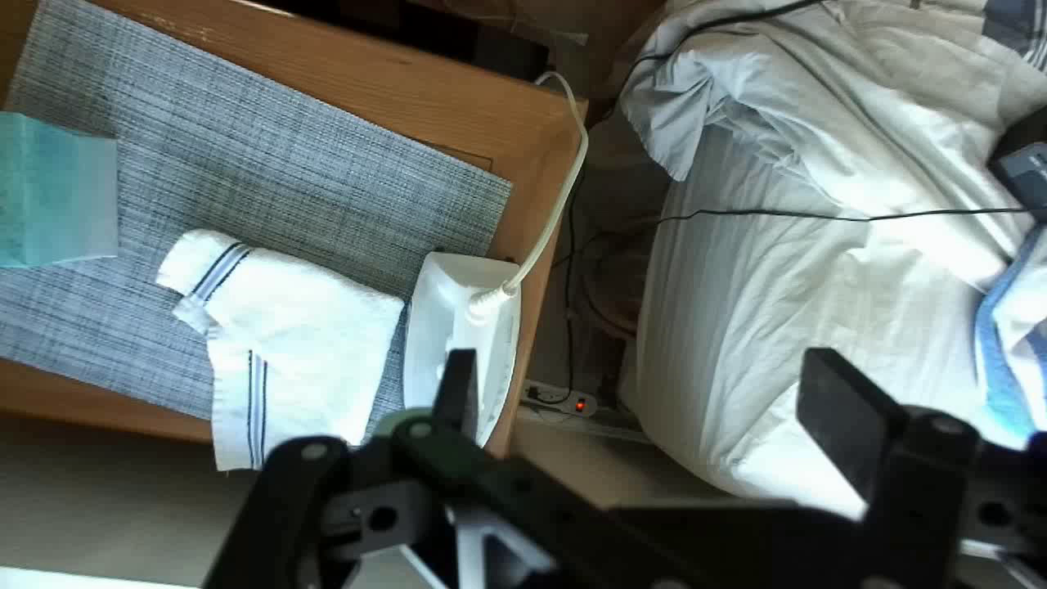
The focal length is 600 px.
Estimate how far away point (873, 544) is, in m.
0.077
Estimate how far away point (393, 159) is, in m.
0.601
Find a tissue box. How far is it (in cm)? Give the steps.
Position in the image: (56, 160)
Edges: (58, 127), (58, 261)
Size in the image = 261 - 127 = 134 px
Physical size ~ 10.3 cm
Distance from the camera = focal length * physical size / size in the image = 600 * 10.3 / 134 = 46.1 cm
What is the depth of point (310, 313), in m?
0.575
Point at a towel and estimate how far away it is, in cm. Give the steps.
Position in the image: (296, 325)
Edges: (225, 470), (290, 256)
Size in the image = sqrt((290 - 225)**2 + (470 - 256)**2) = 224 px
Physical size ~ 22.7 cm
Distance from the camera = focal length * physical size / size in the image = 600 * 22.7 / 224 = 60.8 cm
